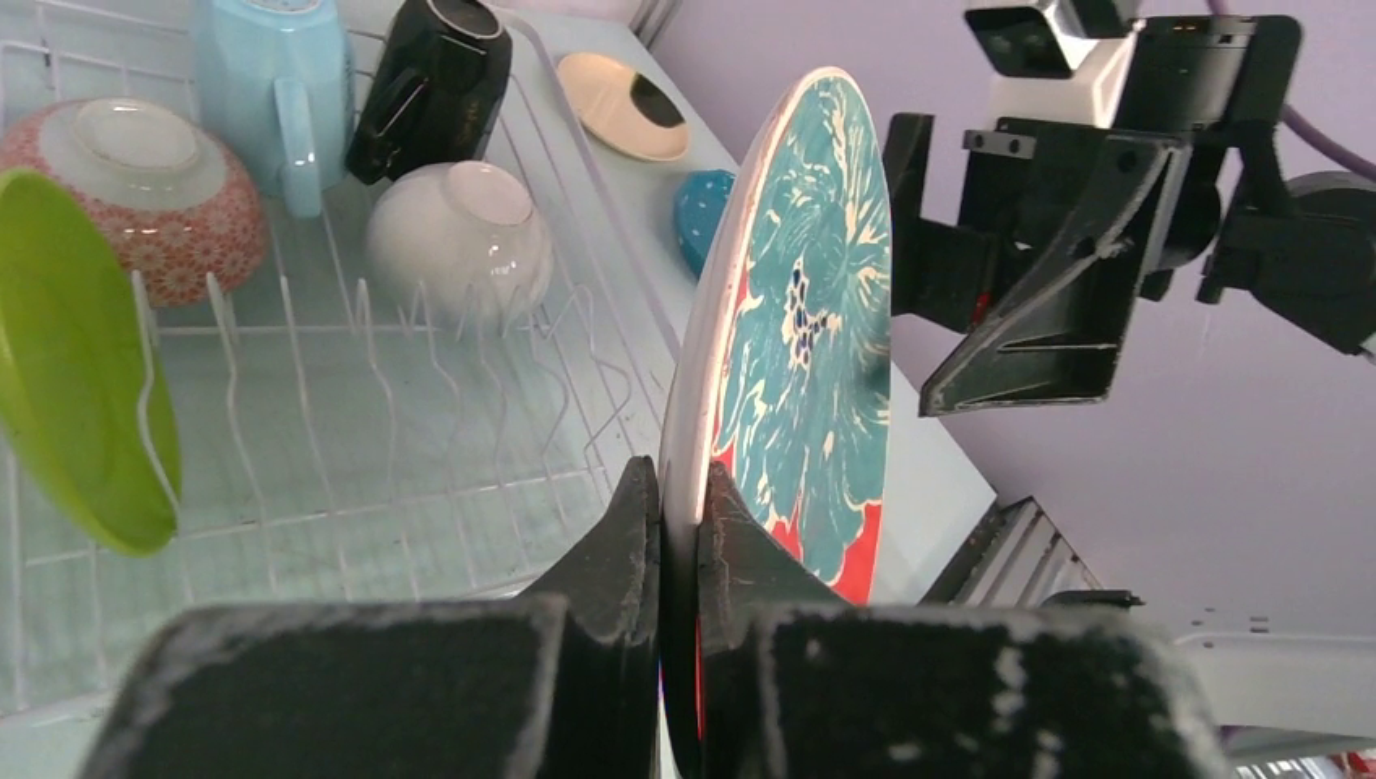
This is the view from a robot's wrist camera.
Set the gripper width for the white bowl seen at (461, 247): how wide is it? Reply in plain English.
I'd estimate 0.108 m.
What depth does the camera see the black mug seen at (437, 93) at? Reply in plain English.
Looks like 0.428 m.
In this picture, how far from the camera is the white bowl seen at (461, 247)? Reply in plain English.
Approximately 0.414 m.
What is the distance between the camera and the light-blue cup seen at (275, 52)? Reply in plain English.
Maybe 0.357 m.
